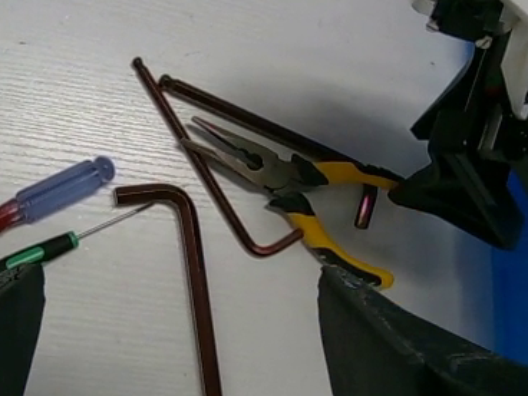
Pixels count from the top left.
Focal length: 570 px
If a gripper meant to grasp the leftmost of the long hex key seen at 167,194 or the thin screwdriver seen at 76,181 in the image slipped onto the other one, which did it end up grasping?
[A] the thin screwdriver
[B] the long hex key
[B] the long hex key
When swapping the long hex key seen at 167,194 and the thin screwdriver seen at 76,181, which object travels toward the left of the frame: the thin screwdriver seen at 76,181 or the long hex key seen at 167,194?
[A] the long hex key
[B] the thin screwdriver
[A] the long hex key
